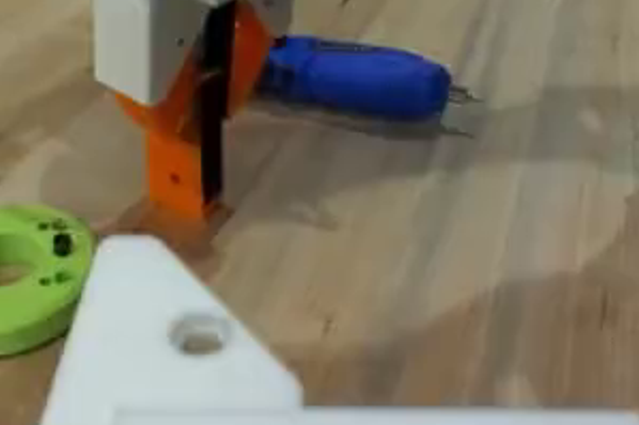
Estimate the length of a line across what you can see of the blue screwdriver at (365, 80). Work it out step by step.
Physical size: about 4.6 cm
Opposite edges: (360, 115), (371, 45)
Size in pixels = sqrt((371 - 360)^2 + (115 - 45)^2) = 71 px
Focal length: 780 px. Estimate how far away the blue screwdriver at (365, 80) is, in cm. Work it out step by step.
Distance from the camera = focal length * physical size / size in pixels = 780 * 4.6 / 71 = 50.5 cm
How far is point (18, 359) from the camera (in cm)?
34.5
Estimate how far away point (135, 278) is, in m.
0.143
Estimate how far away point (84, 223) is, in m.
0.422
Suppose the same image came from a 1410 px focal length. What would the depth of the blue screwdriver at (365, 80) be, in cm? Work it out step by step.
Distance from the camera = focal length * physical size / size in pixels = 1410 * 4.6 / 71 = 91.4 cm
